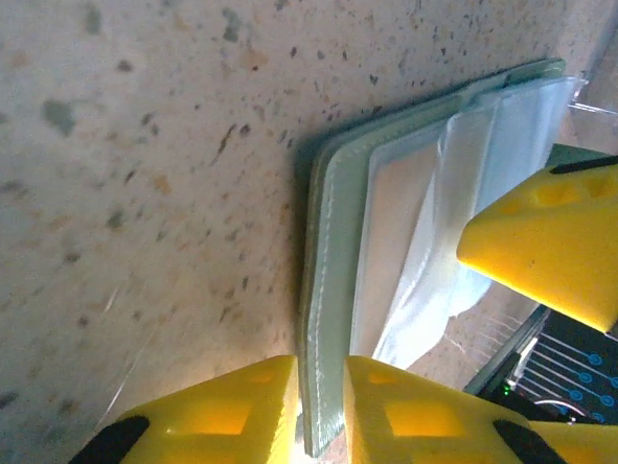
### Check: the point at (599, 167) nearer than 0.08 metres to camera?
No.

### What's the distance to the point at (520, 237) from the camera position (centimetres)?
11.9 centimetres.

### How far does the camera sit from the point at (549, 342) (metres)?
The point at (549, 342) sits about 0.696 metres away.

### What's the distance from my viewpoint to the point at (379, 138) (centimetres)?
Maybe 8.8 centimetres.

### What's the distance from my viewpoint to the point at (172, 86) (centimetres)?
Its depth is about 5.7 centimetres.

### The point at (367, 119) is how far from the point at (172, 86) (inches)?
Estimated: 1.9 inches.

